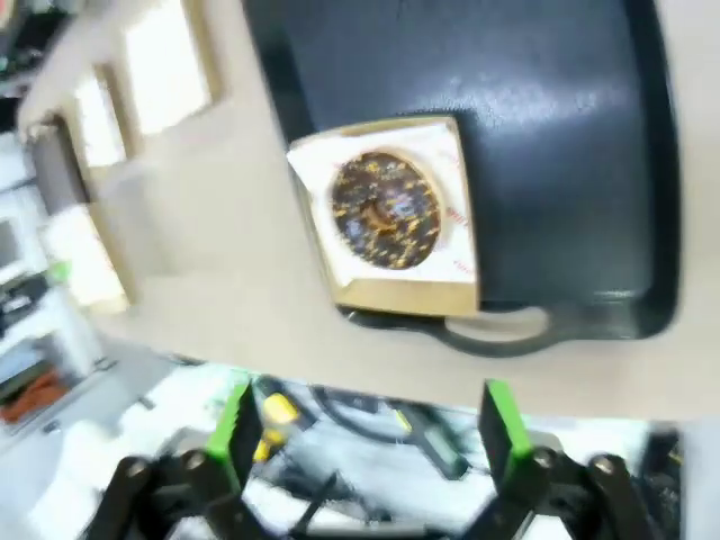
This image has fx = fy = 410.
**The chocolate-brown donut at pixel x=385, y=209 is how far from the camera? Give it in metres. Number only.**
0.291

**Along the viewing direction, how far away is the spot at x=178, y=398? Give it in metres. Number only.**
0.843

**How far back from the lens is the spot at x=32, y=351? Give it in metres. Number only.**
3.060

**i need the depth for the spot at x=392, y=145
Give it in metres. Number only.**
0.271

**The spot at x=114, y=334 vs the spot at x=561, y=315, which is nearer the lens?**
spot at x=561, y=315

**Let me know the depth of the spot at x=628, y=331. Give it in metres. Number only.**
0.250

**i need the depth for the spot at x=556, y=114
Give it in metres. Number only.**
0.230

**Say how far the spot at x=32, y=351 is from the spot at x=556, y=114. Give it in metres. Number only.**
4.477

